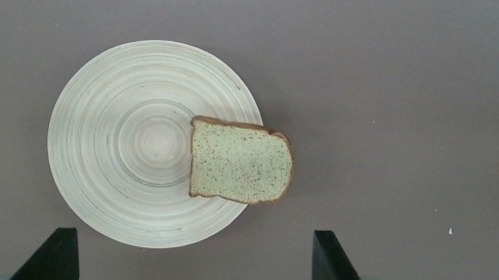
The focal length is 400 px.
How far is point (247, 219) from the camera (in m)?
0.607
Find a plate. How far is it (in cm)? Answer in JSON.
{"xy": [120, 129], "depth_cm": 56.3}
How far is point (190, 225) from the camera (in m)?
0.573
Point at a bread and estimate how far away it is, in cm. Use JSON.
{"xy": [243, 160], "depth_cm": 53.5}
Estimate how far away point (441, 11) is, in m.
0.565
